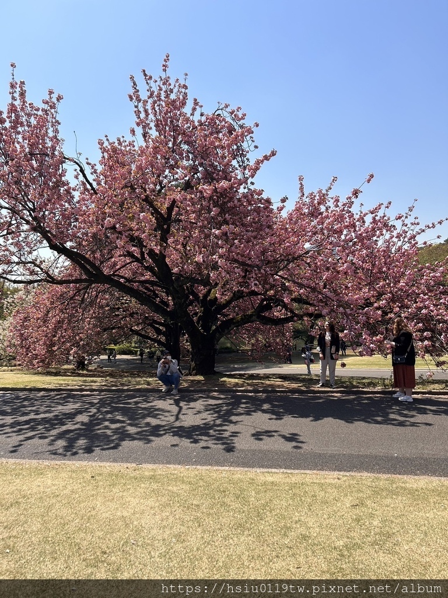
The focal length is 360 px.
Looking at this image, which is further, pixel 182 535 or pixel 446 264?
pixel 446 264

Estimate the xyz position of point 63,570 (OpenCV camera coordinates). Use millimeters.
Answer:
(-1165, 1972, 2609)

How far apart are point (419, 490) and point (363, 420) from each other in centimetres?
318

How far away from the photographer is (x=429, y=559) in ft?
8.57

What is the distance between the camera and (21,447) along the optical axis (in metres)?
5.87

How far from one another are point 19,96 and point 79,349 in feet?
36.4

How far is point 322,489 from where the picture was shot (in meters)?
3.83

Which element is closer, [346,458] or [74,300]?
[346,458]

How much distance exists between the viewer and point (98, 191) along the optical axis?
10.8m

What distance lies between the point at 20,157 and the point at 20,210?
1.53 metres

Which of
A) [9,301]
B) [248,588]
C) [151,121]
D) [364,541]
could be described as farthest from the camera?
[9,301]

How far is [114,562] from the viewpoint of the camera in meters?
2.69

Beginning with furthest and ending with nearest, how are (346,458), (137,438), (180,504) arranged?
1. (137,438)
2. (346,458)
3. (180,504)

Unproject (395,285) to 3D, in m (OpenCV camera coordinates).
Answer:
(5.39, -0.43, 11.25)

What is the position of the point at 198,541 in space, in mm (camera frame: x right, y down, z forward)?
(-211, 1968, 2918)

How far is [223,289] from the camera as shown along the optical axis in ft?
43.1

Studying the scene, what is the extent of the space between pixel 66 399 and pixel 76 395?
651mm

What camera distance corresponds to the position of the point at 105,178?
1141cm

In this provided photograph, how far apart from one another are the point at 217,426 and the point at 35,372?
1723cm

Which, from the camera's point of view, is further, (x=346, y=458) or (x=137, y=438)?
(x=137, y=438)

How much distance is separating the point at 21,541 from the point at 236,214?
8927mm

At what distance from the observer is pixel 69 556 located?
2760 millimetres

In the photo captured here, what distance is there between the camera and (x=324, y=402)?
8.71 metres
